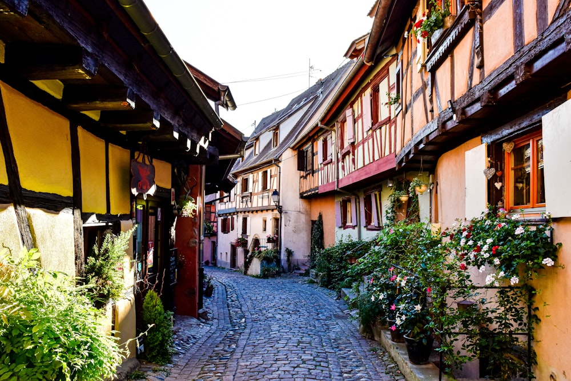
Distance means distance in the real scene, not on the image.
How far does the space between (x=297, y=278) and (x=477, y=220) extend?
13.4m

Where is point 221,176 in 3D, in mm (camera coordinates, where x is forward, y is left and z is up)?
(12008, 1766, 392)

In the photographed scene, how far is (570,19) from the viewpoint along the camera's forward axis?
2.85 meters

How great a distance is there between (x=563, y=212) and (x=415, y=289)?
2.19 meters

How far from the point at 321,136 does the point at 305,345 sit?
33.8ft

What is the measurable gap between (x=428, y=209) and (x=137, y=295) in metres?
4.96

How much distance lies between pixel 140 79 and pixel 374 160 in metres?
6.77

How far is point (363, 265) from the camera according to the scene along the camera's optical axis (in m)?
6.32

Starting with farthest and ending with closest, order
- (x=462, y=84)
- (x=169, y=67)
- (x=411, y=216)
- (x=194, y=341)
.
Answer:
(x=411, y=216)
(x=194, y=341)
(x=462, y=84)
(x=169, y=67)

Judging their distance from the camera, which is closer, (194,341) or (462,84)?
(462,84)

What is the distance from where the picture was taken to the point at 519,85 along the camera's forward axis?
3531mm

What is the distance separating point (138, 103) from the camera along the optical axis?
399cm

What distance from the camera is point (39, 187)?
125 inches

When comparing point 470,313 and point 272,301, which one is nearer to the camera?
point 470,313

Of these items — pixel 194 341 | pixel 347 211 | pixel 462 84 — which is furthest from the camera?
pixel 347 211

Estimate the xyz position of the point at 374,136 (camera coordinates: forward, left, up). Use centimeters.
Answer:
(977, -200, 121)

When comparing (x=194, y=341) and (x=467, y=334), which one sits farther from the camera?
(x=194, y=341)

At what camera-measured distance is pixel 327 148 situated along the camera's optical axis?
15281 mm

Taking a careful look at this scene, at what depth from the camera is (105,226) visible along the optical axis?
4.66m

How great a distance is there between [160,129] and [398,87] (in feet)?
16.8

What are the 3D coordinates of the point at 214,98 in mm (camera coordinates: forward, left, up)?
(7648, 1245, 1610)

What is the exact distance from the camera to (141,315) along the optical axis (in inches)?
215

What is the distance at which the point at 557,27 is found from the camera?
303cm
